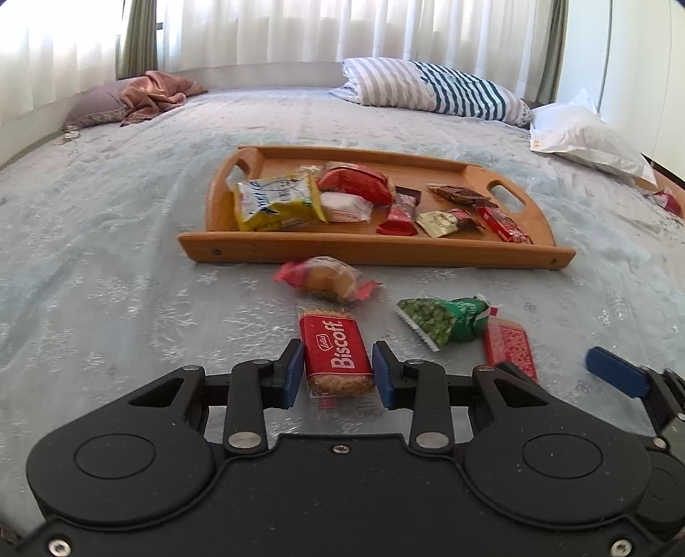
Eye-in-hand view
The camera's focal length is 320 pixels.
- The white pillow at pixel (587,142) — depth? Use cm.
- about 76.0 cm
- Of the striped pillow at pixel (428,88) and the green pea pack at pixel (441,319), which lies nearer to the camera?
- the green pea pack
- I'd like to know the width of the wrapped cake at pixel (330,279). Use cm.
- about 2.7 cm
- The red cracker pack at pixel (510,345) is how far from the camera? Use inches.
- about 7.2 in
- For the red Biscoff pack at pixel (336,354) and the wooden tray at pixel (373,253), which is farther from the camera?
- the wooden tray
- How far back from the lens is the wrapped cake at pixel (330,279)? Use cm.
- about 20.7 cm
